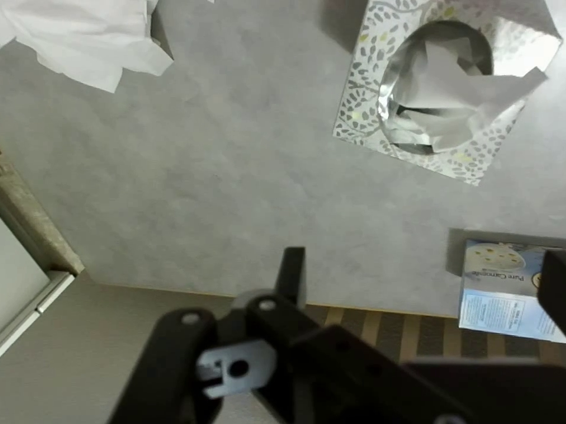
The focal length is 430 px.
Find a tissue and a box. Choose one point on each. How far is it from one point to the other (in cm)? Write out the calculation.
Tissue: at (448, 101), depth ≈ 21.6 cm
Box: at (501, 310), depth ≈ 44.9 cm
Difference across the image ≈ 19.1 cm
Depth difference = 44.9 - 21.6 = 23.3 cm
Straight-line distance = √(difference across the image² + depth difference²) = √(19.1² + 23.3²) = 30.1 cm
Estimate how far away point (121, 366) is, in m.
0.763
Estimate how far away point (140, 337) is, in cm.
80.2
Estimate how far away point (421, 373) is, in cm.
8.9
